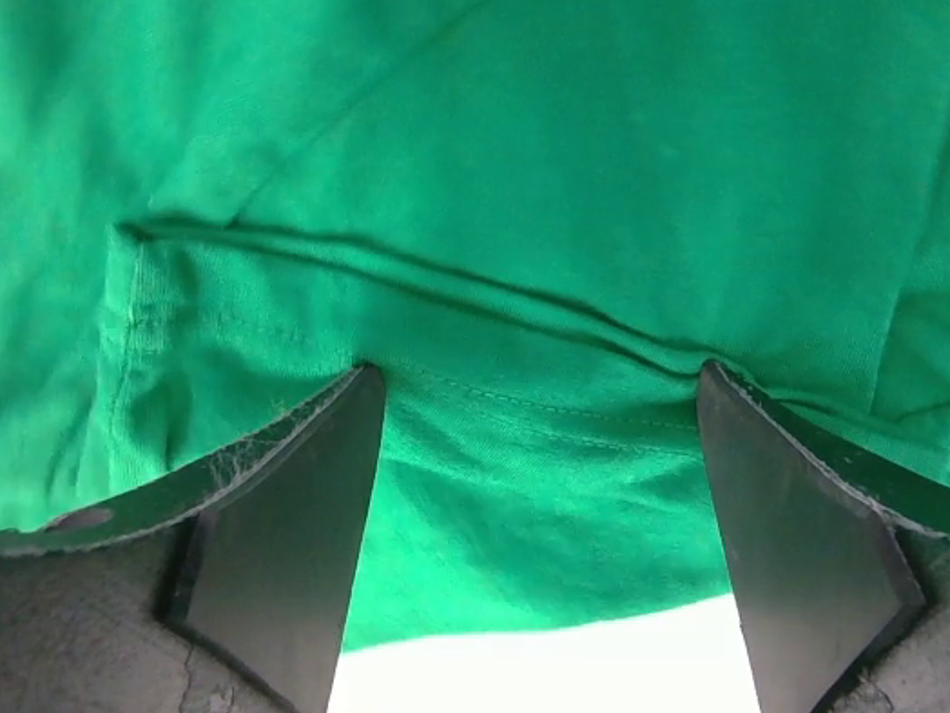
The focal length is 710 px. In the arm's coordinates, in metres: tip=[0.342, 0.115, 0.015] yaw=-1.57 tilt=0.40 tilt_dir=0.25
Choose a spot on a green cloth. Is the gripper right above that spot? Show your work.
Green cloth: at (537, 129)
Spot straight below the gripper: (538, 383)
Gap right in the image ≈ 0.000 m
Gap up in the image ≈ 0.052 m
Image right, in the arm's axes = (cos(yaw), sin(yaw)) = (cos(-1.57), sin(-1.57)) = (0.001, -1.000)
Image up, in the arm's axes = (-sin(yaw), cos(yaw)) = (1.000, 0.001)
Move = gap right * image right + gap up * image up = 0.000 * (0.001, -1.000) + 0.052 * (1.000, 0.001) = (0.052, 0.000) m
New position = tip + move = (0.342, 0.115) + (0.052, 0.000) = (0.394, 0.115) m
Distance to move = sqrt(0.052^2 + 0.000^2) = 0.052 m
Lined up (within 0.02 m)? 0.052 >= 0.02, so no
